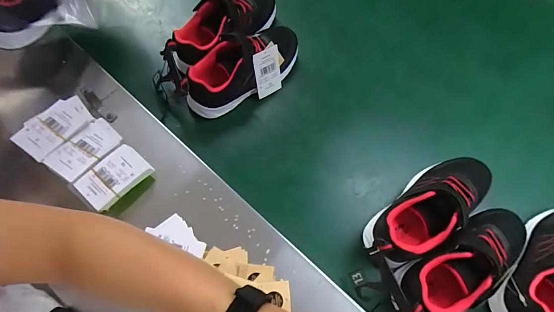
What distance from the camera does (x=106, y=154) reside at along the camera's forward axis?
43.1 centimetres

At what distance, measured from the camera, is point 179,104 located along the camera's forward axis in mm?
516

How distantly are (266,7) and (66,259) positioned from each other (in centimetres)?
45.0

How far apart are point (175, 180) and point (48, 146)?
0.165m

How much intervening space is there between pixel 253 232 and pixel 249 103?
0.215 metres

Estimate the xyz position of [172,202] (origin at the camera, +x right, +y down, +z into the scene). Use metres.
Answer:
(-0.144, 0.064, 0.445)

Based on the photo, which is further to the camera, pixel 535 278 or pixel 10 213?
pixel 535 278

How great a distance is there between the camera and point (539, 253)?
431mm

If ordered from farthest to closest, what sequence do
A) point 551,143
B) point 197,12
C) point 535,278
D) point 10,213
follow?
point 551,143 > point 197,12 > point 535,278 > point 10,213

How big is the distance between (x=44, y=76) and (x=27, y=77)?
0.156ft

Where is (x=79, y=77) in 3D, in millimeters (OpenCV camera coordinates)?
(-318, -126, 523)

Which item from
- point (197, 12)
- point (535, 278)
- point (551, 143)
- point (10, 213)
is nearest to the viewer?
point (10, 213)

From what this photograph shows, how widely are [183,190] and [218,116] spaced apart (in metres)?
0.137

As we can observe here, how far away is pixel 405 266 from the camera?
1.449ft

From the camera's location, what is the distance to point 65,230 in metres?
0.264

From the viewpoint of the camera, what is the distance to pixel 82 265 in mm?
255

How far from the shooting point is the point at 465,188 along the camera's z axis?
1.447ft

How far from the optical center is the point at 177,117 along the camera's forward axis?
1.717ft

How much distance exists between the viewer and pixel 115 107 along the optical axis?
50.0cm

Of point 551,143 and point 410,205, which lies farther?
point 551,143

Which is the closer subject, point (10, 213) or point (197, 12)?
point (10, 213)

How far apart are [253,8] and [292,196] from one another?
1.042ft

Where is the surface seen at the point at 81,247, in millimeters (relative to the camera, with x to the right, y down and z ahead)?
(-158, 73, 261)
